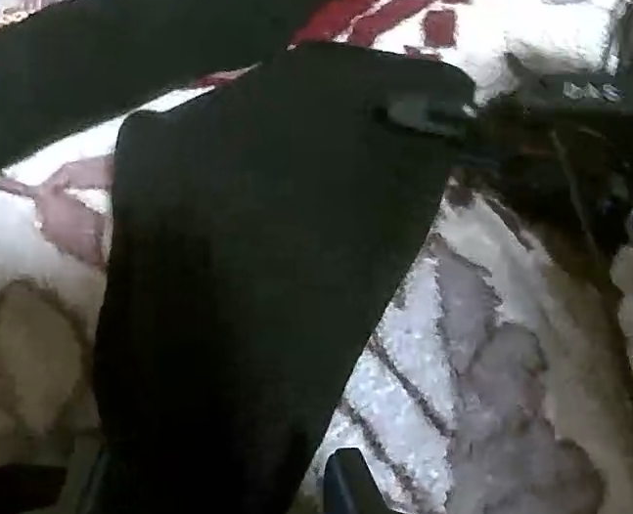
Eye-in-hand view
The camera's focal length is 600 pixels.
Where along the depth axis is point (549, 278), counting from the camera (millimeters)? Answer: About 257 millimeters
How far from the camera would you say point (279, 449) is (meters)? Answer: About 0.158 meters
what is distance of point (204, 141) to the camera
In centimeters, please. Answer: About 22.1 centimeters
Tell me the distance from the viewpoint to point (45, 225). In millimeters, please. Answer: About 194 millimeters
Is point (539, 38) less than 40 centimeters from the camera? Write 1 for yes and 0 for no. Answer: 1
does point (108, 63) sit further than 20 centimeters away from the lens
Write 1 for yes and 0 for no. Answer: 1
